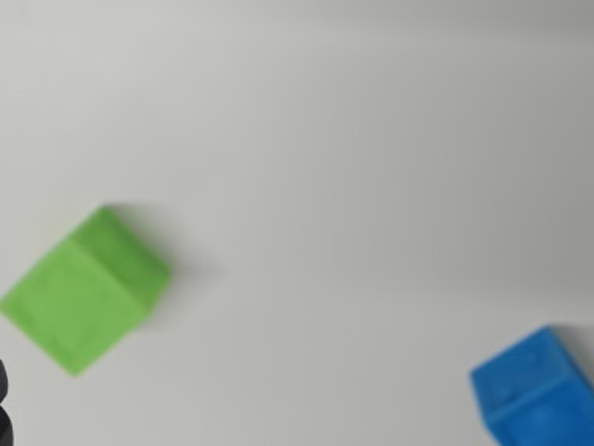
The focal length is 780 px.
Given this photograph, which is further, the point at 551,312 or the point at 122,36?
the point at 551,312

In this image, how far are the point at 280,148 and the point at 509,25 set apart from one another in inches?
5.38

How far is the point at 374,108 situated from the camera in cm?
41.1

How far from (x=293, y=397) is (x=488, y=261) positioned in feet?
0.46

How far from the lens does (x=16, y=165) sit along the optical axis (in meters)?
0.43

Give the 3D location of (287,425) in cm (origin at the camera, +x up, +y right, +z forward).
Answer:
(-11.9, -0.5, 47.3)

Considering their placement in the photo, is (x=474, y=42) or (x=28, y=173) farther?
(x=28, y=173)

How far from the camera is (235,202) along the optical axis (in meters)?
0.43

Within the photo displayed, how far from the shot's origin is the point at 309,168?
0.42 metres

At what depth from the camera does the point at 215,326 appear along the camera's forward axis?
456 mm

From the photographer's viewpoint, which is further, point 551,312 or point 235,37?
point 551,312

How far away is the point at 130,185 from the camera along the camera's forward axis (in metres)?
0.43

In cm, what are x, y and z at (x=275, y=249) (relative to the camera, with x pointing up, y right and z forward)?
(-1.5, -1.2, 43.9)

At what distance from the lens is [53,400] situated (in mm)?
476

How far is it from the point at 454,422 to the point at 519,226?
0.12m

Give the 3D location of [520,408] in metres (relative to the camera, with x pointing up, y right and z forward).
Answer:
(-0.096, 0.116, 0.408)

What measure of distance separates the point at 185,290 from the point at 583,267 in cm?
22.3

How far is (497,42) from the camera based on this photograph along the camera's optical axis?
0.40 metres

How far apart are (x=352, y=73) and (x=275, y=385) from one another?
7.39 inches

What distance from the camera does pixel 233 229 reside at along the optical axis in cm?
43.7

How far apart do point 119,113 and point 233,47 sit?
0.07m
